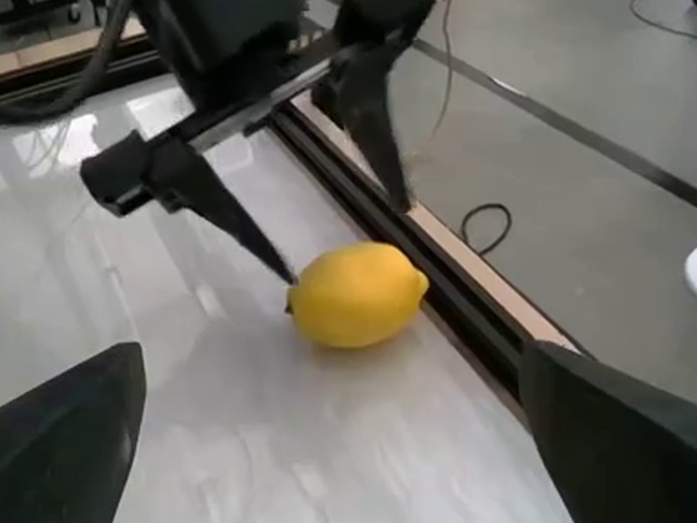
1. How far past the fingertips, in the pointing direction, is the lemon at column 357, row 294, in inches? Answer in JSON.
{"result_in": 6.7}
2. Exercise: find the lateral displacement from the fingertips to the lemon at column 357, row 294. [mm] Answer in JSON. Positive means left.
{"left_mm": -27}
